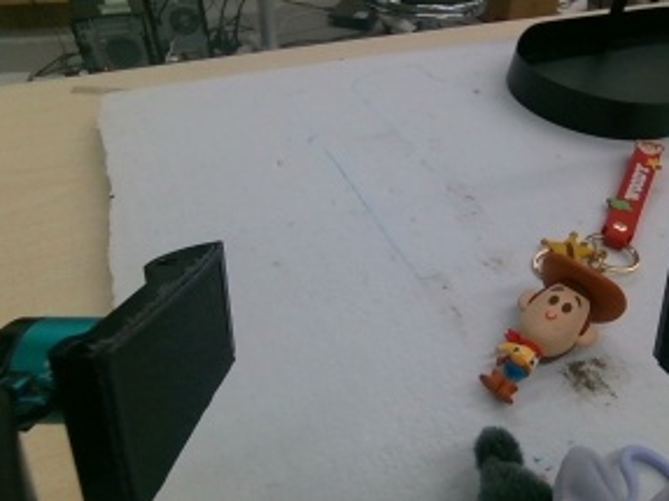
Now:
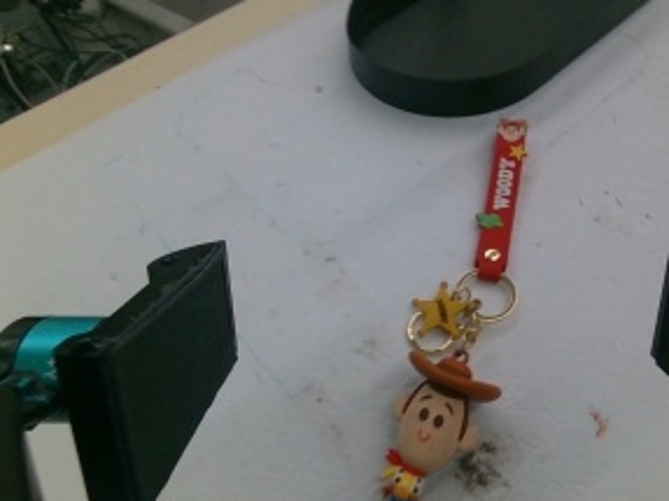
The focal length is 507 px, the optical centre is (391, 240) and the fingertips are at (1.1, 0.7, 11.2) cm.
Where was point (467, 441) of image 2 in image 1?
[586, 338]
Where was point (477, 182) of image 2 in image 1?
[609, 180]
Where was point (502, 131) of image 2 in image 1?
[640, 146]
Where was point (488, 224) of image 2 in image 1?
[618, 207]
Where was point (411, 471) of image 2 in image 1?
[530, 347]
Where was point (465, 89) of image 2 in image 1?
[609, 110]
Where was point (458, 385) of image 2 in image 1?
[591, 281]
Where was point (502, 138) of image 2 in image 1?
[640, 151]
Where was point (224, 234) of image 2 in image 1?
[380, 159]
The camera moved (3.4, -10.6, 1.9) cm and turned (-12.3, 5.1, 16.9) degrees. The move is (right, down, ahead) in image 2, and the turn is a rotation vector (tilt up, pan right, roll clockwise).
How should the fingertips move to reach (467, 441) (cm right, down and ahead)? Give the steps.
Same point in image 1: (586, 338)
Lens distortion: small
Without the rotation = (586, 338) rotated by (12.3, -5.1, -16.9) degrees = (539, 176)
Parallax in y = 176 - 441 = -265 px
Pixels from centre = 176 - 240 = -64 px
Depth = (focal length * move down - pixels from centre * move ahead) / parallax = (507 * (-10.6) - (-64) * 1.9) / (-265) = (-5374.2 - (-121.6)) / (-265) = -5252.6 / (-265) = 19.8 cm
Right of the camera = (x - centre x) * depth / focal length = (467 - 391) * 19.8 / 507 = 3.0 cm
Down from the camera = (y - centre y) * depth / focal length = (441 - 240) * 19.8 / 507 = 7.8 cm
Offset = (right, down, depth) - fingertips = (3.0, 7.8, 19.8) - (1.1, 0.7, 11.2) = (1.9, 7.1, 8.6) cm
Between the fingers? no
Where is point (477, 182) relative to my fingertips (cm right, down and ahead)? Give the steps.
Same point in image 1: (609, 180)
Lens distortion: small
Without the rotation = (609, 180) rotated by (12.3, -5.1, -16.9) degrees = (526, 13)
Parallax in y = 13 - 182 = -169 px
Pixels from centre = 13 - 240 = -227 px
Depth = (focal length * move down - pixels from centre * move ahead) / parallax = (507 * (-10.6) - (-227) * 1.9) / (-169) = (-5374.2 - (-431.3)) / (-169) = -4942.9 / (-169) = 29.2 cm
Right of the camera = (x - centre x) * depth / focal length = (477 - 391) * 29.2 / 507 = 5.0 cm
Down from the camera = (y - centre y) * depth / focal length = (182 - 240) * 29.2 / 507 = -3.3 cm
Offset = (right, down, depth) - fingertips = (5.0, -3.3, 29.2) - (1.1, 0.7, 11.2) = (3.9, -4.0, 18.0) cm
Between the fingers? no
